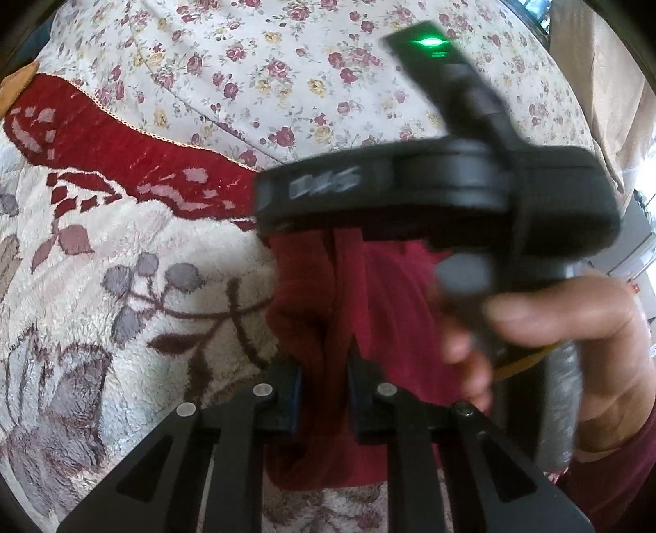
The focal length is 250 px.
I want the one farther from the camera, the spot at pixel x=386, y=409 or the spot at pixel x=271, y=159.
the spot at pixel x=271, y=159
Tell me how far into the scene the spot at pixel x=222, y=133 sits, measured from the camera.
10.4 inches
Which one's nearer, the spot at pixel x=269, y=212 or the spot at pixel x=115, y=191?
the spot at pixel x=269, y=212
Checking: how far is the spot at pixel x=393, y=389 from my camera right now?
3.1 inches
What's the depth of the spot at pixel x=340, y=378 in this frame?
3.9 inches
